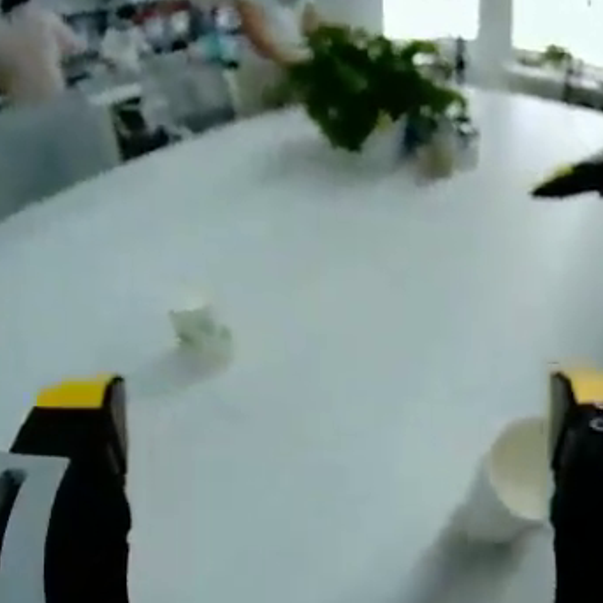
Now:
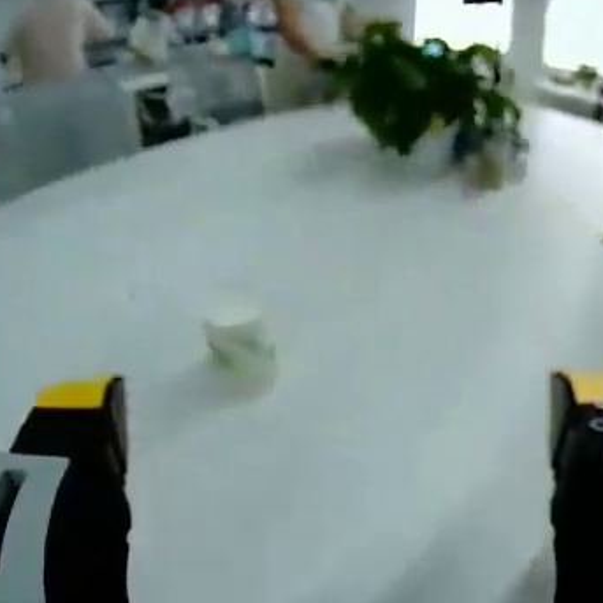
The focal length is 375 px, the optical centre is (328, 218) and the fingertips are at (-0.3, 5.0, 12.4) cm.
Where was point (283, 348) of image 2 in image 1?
[246, 339]
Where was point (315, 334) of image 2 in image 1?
[274, 323]
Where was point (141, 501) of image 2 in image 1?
[139, 501]
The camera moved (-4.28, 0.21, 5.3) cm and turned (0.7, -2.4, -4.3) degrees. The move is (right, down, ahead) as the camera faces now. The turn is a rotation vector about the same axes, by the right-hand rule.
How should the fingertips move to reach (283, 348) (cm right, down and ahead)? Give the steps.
Match in image 1: (246, 339)
Lens distortion: too large to triangulate
Depth ≈ 34.6 cm
Right of the camera ≈ -4.3 cm
Down from the camera ≈ 12.6 cm
From the fingertips = (right, down, depth) - fingertips = (-4.3, 12.6, 34.6) - (-0.3, 5.0, 12.4) = (-4.0, 7.6, 22.2) cm
Between the fingers? no
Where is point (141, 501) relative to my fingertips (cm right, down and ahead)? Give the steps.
Match in image 1: (139, 501)
Lens distortion: too large to triangulate
Depth ≈ 19.1 cm
Right of the camera ≈ -13.9 cm
Down from the camera ≈ 20.9 cm
From the fingertips = (right, down, depth) - fingertips = (-13.9, 20.9, 19.1) - (-0.3, 5.0, 12.4) = (-13.6, 15.9, 6.7) cm
Between the fingers? no
